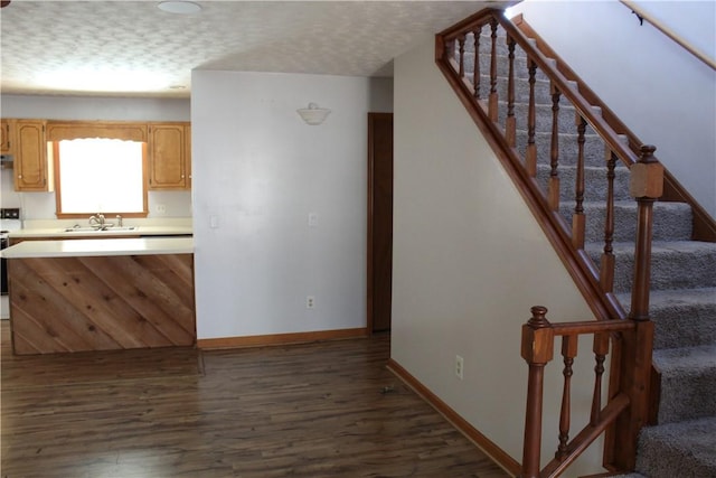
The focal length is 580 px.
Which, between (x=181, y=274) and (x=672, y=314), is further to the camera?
(x=181, y=274)

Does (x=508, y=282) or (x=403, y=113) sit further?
(x=403, y=113)

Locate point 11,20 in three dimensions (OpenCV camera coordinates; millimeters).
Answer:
(-1968, -1240, 3293)

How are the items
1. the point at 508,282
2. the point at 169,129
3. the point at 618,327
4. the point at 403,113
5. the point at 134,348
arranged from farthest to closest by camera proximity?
1. the point at 169,129
2. the point at 134,348
3. the point at 403,113
4. the point at 508,282
5. the point at 618,327

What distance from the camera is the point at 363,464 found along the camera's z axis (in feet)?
9.92

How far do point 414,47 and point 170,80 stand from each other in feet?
8.33

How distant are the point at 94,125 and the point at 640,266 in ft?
20.1

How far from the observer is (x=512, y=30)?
2.97 meters

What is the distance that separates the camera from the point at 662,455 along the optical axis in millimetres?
2084

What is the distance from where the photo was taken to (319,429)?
11.2 feet

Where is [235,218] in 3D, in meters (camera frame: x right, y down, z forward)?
(-1.05, -0.17, 4.98)

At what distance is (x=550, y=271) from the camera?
8.58 ft

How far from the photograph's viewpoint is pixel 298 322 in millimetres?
5219

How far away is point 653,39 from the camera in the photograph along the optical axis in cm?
348

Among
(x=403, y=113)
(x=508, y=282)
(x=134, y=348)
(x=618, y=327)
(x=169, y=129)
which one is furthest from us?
(x=169, y=129)

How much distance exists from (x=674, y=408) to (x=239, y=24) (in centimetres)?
295

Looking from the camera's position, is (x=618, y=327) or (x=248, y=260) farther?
(x=248, y=260)

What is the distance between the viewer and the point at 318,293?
5246 mm

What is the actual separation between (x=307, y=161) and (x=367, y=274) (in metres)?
1.17

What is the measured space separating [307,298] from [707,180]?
3.24 metres

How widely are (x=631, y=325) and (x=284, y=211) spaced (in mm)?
3418

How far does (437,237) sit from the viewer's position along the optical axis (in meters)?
3.69

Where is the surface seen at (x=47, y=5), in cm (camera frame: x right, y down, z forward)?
(-161, -121, 301)
